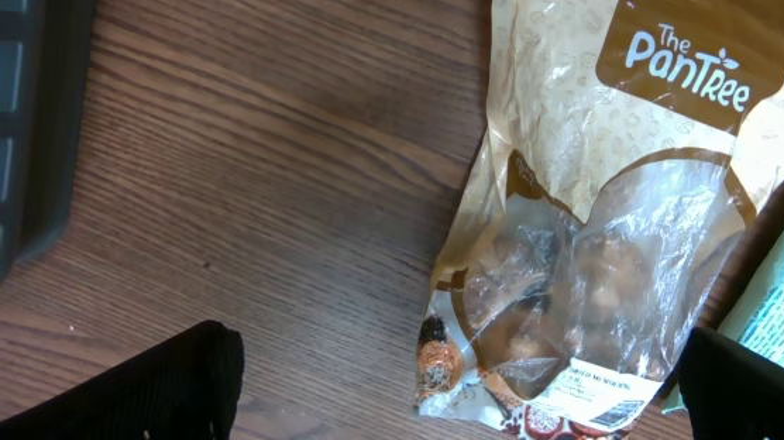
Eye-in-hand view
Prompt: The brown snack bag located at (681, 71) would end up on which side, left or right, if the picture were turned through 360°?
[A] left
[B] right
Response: [B] right

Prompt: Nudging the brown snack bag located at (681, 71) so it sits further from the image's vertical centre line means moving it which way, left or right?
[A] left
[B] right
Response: [B] right

